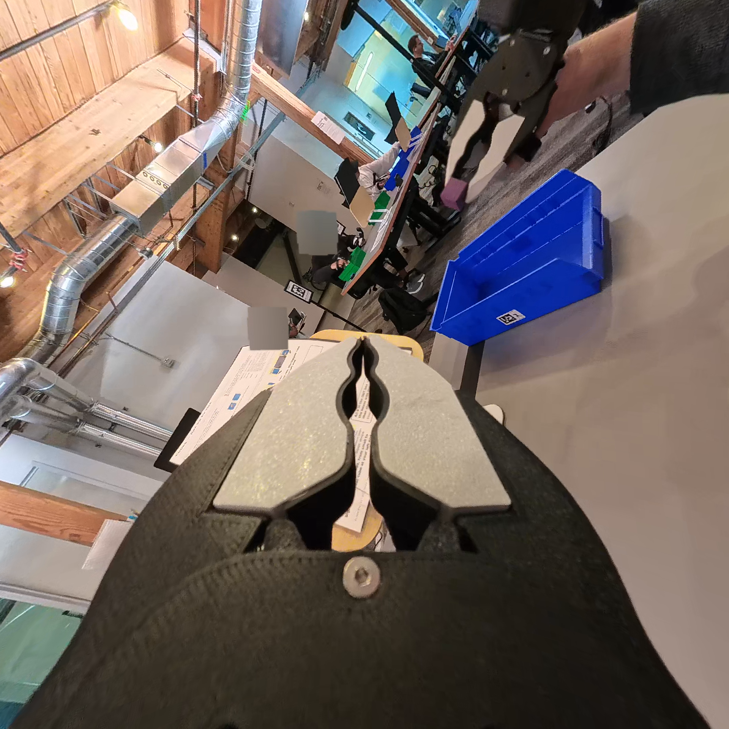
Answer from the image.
Q: Pick the farther one: the spot at pixel (26,272) or the spot at pixel (297,546). Tell me briefly.
A: I'd go with the spot at pixel (26,272).
Q: Pick the farther one: the spot at pixel (6,671) or the spot at pixel (633,547). Tell me briefly.
A: I'd go with the spot at pixel (6,671).
Q: Pick the farther one: the spot at pixel (127,74) or the spot at pixel (229,153). Tell me briefly.
A: I'd go with the spot at pixel (229,153).
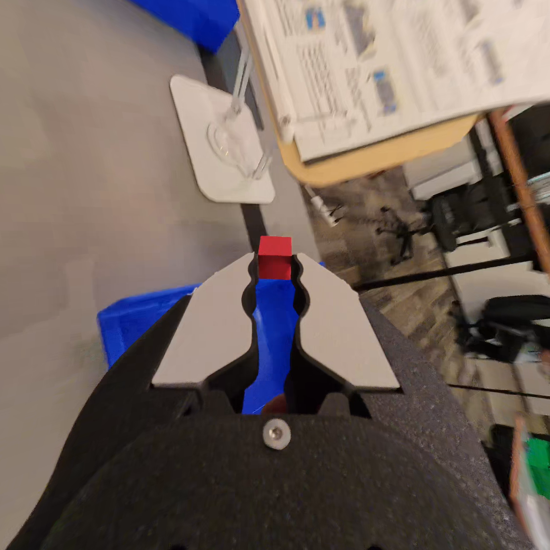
Q: Pick the farther one: the spot at pixel (179,381) or the spot at pixel (173,206). Tell me briefly.
A: I'd go with the spot at pixel (173,206).
Q: Pick the farther one: the spot at pixel (64,191) or the spot at pixel (518,421). Tell me briefly.
A: I'd go with the spot at pixel (518,421).
Q: Pick the farther one: the spot at pixel (124,332) or the spot at pixel (313,202). Tell me briefly.
A: I'd go with the spot at pixel (313,202).
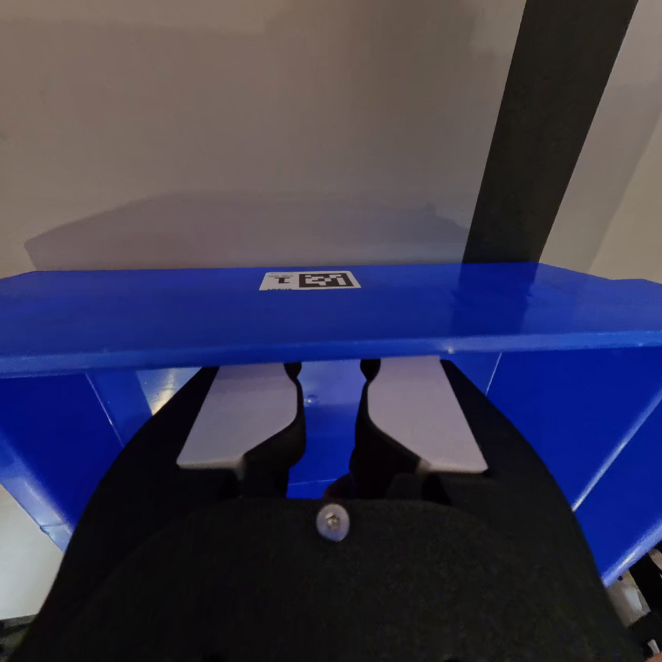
Q: Pick the farther one: the spot at pixel (624,419) or the spot at pixel (250,582). Tell me briefly.
A: I'd go with the spot at pixel (624,419).
Q: Pick the farther one: the spot at pixel (414,127) or the spot at pixel (457,315). Tell me briefly.
A: I'd go with the spot at pixel (414,127).
Q: Pick the farther one: the spot at pixel (158,88) or the spot at pixel (113,309). Tell me briefly.
A: I'd go with the spot at pixel (158,88).
